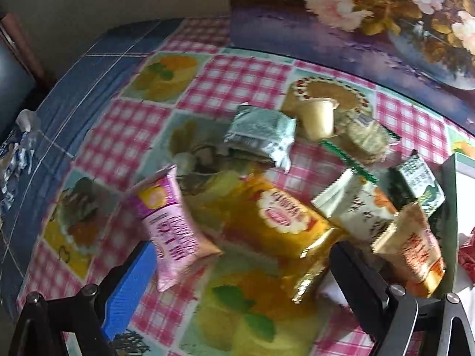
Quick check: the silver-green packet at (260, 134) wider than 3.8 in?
Nope

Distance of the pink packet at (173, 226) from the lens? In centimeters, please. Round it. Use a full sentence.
From where the picture was taken, the pink packet at (173, 226) is about 17 cm away.

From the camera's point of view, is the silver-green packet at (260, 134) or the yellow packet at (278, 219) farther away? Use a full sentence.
Looking at the yellow packet at (278, 219) and the silver-green packet at (260, 134), the one further back is the silver-green packet.

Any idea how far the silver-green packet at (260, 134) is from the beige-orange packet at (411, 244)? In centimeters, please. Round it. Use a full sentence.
The Euclidean distance from the silver-green packet at (260, 134) to the beige-orange packet at (411, 244) measures 16 cm.

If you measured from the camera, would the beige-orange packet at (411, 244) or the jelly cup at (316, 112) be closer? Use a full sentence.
The beige-orange packet at (411, 244) and the jelly cup at (316, 112) differ in depth, and the closer of them is the beige-orange packet.

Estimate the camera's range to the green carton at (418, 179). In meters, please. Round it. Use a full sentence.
The estimated depth of the green carton at (418, 179) from the camera is 0.17 m.

